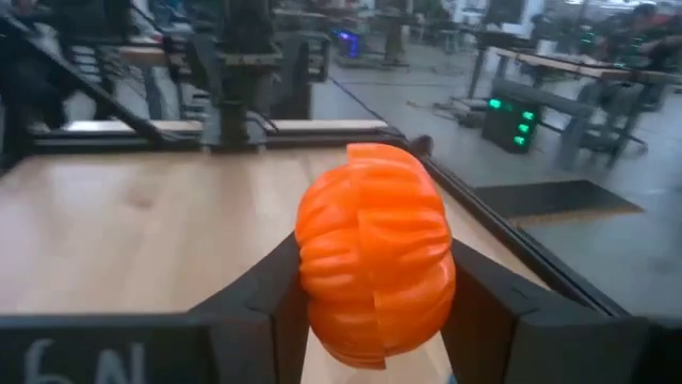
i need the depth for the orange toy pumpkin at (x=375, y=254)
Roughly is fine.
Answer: 8 centimeters.
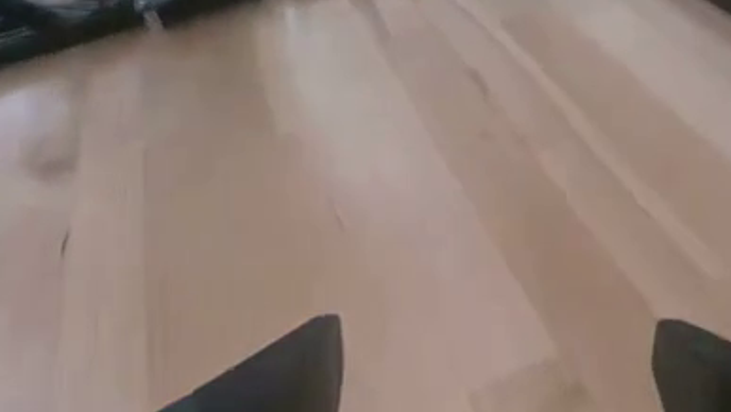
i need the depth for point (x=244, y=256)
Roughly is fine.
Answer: 37 centimeters.
